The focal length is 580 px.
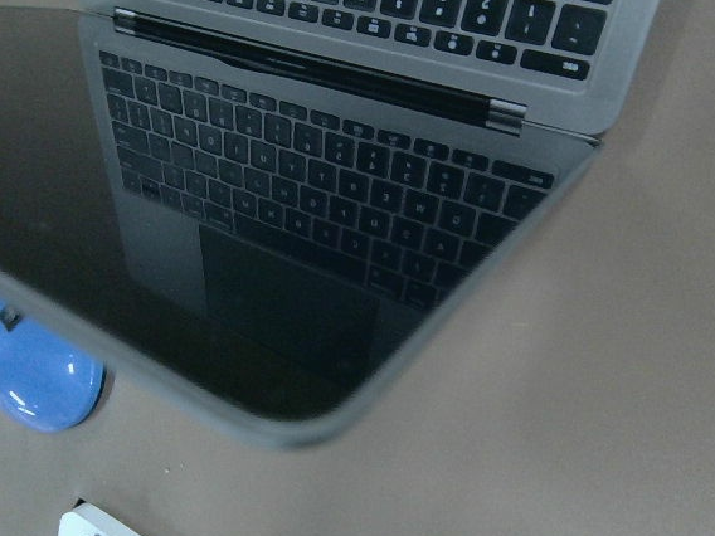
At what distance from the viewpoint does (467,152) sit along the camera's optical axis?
20.9cm

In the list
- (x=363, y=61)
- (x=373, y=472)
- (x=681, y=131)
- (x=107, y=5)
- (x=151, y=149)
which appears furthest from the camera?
(x=107, y=5)

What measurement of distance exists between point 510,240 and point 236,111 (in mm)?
122

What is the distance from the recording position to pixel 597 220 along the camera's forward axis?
236 millimetres

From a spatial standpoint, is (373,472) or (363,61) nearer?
(363,61)

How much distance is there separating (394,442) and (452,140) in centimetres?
15.9

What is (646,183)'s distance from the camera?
0.226m

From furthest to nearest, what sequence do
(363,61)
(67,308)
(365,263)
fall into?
(363,61), (365,263), (67,308)

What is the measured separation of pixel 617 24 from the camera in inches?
8.48

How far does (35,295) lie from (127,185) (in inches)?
2.11

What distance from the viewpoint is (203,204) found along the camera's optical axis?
0.495 ft

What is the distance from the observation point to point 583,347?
0.246 m

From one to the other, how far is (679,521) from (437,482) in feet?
0.348

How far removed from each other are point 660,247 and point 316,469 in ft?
0.686

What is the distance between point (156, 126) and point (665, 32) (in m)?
0.187

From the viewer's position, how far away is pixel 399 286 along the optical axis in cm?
12.6

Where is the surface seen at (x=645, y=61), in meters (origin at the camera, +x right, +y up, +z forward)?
(0.109, 0.078, 0.219)

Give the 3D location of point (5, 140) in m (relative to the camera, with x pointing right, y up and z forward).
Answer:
(-0.104, 0.038, 0.173)

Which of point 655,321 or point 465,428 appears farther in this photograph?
point 465,428

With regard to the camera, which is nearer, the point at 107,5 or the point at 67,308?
the point at 67,308

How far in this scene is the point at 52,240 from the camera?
0.127 m

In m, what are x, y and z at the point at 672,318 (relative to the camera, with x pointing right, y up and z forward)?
(0.125, -0.020, 0.229)

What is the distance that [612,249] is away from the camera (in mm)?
235
